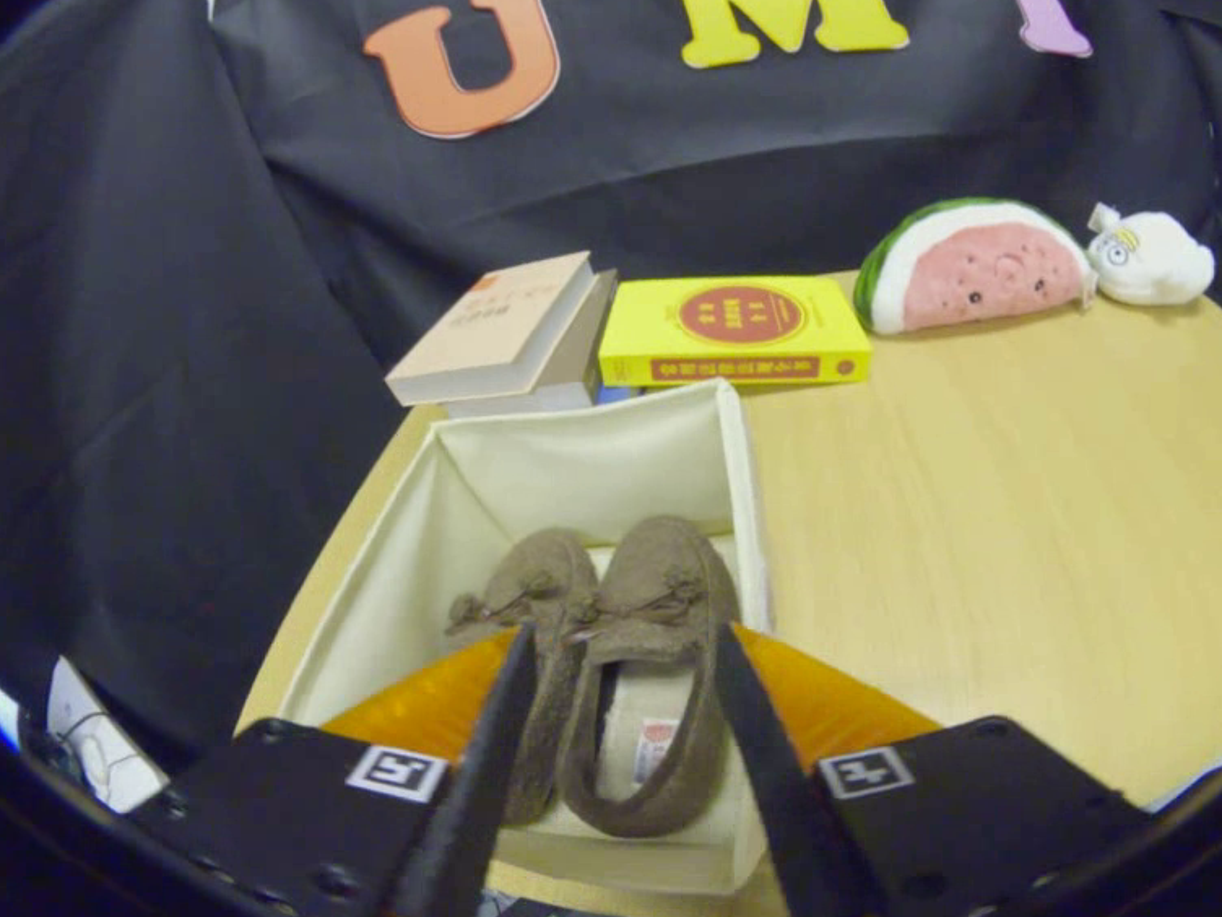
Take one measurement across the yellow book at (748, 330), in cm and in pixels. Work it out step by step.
Actual size ≈ 27.3 cm
Edge pixels: (603, 333), (859, 328)
Size in the image = √((859 − 603)² + (333 − 328)²) = 256 px
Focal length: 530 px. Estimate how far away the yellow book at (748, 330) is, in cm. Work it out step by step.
Depth = focal length × actual size ÷ size in the image = 530 × 27.3 ÷ 256 = 56.5 cm
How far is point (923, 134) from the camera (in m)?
0.633
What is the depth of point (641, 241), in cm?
82.6
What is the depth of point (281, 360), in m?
0.788
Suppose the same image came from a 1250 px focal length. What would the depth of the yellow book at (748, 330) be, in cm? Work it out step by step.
Depth = focal length × actual size ÷ size in the image = 1250 × 27.3 ÷ 256 = 133.3 cm
